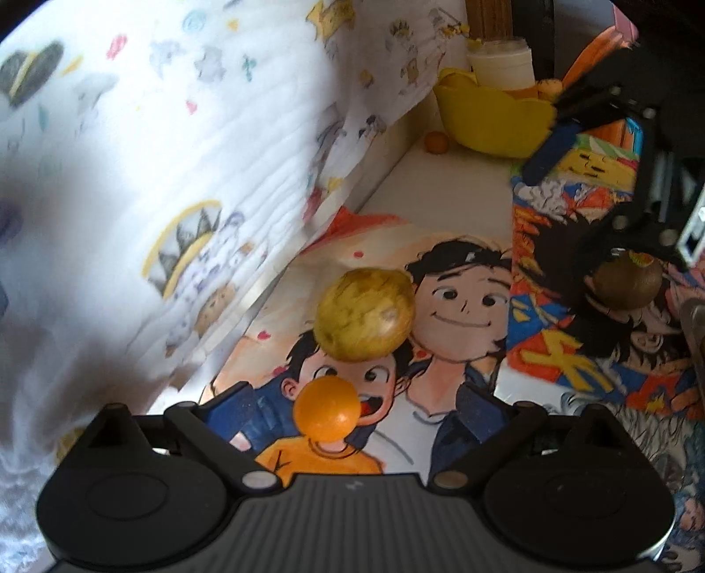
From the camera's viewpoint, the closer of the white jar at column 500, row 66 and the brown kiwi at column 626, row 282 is the brown kiwi.
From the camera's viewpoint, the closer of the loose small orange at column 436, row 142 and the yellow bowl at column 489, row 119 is the yellow bowl.
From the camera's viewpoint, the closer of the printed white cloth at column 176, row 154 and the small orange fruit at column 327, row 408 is the printed white cloth.
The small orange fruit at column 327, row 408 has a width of 3.2 centimeters.
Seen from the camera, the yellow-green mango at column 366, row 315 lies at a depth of 16.3 centimeters.
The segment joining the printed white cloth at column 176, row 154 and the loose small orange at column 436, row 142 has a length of 39.2 centimeters.
